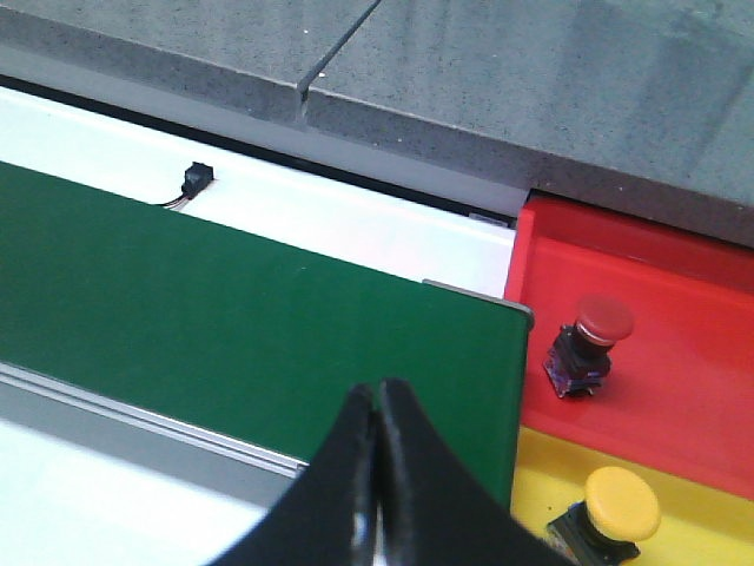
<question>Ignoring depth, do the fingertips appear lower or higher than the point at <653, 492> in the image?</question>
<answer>In the image, the fingertips appear higher than the point at <653, 492>.</answer>
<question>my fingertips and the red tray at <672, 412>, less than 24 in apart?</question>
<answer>yes</answer>
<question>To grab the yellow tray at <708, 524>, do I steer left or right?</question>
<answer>Confirmed: right.</answer>
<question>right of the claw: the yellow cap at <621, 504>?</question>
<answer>yes</answer>
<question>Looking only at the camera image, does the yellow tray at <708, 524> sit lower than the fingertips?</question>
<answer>Yes.</answer>
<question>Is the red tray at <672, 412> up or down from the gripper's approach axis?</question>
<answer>Go down.</answer>
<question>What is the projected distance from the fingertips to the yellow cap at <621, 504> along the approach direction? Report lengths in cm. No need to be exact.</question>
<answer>About 14 cm, forward only.</answer>
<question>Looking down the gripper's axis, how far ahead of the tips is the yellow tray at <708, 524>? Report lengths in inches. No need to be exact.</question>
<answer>Approximately 8 in.</answer>
